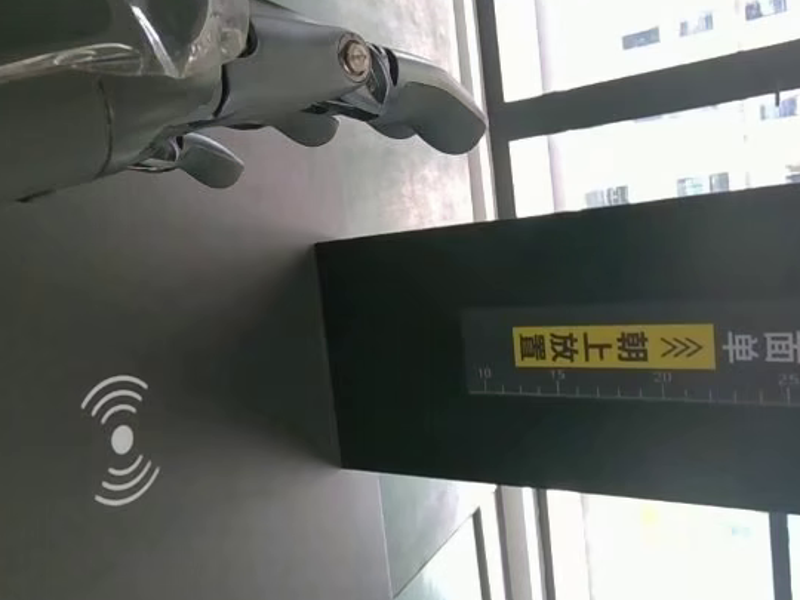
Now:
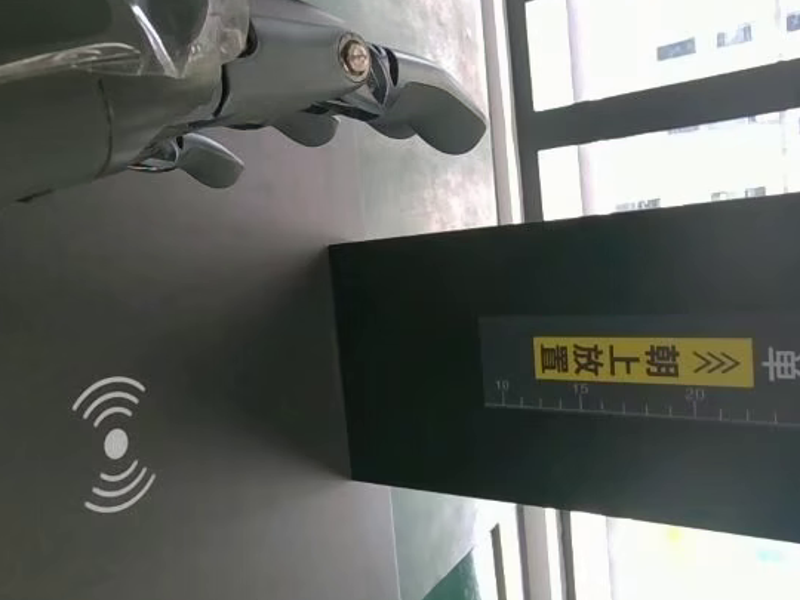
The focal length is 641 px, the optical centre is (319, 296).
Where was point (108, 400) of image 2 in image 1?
[114, 398]
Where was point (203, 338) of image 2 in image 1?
[199, 336]
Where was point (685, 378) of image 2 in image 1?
[653, 362]
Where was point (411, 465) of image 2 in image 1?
[399, 452]
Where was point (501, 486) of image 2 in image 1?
[486, 469]
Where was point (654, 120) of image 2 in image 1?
[620, 109]
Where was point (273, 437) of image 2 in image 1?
[267, 430]
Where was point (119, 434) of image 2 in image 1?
[124, 430]
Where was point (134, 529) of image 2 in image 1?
[136, 523]
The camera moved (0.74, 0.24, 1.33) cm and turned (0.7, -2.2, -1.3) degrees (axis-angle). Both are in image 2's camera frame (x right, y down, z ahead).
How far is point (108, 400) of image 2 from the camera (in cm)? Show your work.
Match in image 1: (114, 398)
Lens distortion: small
Corrected for the turn = (114, 398) rotated by (-0.7, 2.2, 1.3) degrees = (138, 400)
Parallax in x = 138 - 108 = 30 px
Pixels from centre = 138 - 319 = -181 px
Depth = (focal length * move right - pixels from centre * move ahead) / parallax = (641 * 0.74 - (-181) * 1.33) / 30 = (474.34 - (-240.73)) / 30 = 715.07 / 30 = 23.8 cm
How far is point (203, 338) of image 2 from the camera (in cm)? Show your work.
Match in image 1: (199, 336)
Lens distortion: small
Corrected for the turn = (199, 336) rotated by (-0.7, 2.2, 1.3) degrees = (223, 341)
Parallax in x = 223 - 203 = 20 px
Pixels from centre = 223 - 319 = -96 px
Depth = (focal length * move right - pixels from centre * move ahead) / parallax = (641 * 0.74 - (-96) * 1.33) / 20 = (474.34 - (-127.68)) / 20 = 602.02 / 20 = 30.1 cm
